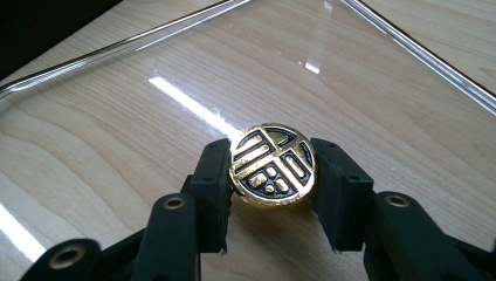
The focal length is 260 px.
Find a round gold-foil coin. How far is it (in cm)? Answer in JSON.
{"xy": [273, 164], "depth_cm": 8.4}
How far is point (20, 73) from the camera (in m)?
0.16
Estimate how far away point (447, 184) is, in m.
0.12
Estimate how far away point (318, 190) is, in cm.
8.6
